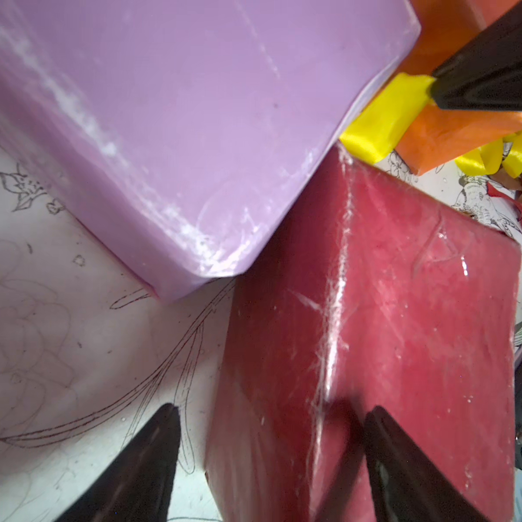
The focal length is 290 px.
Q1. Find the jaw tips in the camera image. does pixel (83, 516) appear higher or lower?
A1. Lower.

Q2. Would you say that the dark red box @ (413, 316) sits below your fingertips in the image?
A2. No.

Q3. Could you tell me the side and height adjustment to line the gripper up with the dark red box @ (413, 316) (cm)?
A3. 5.1 cm right, 2.1 cm up.

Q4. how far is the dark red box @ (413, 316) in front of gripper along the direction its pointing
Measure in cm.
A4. 2.4 cm.

